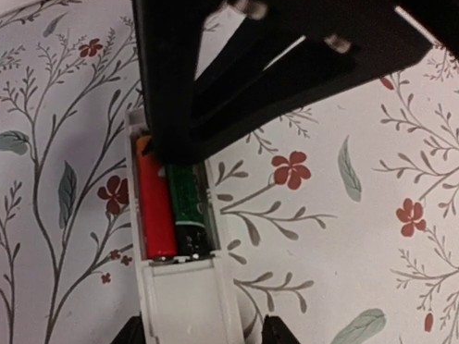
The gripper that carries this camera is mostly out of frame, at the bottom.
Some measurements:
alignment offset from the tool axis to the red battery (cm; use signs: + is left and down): 1.6, -3.6
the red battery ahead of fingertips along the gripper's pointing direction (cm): 2.3
